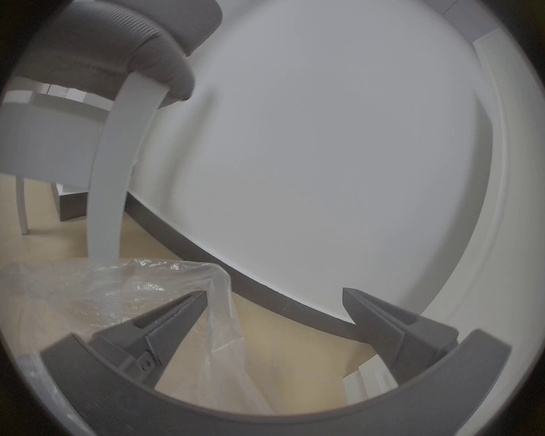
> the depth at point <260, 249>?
17.8 inches
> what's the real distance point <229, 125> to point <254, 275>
19.2 inches
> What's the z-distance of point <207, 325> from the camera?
12.8 inches
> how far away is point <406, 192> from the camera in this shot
14.7 inches
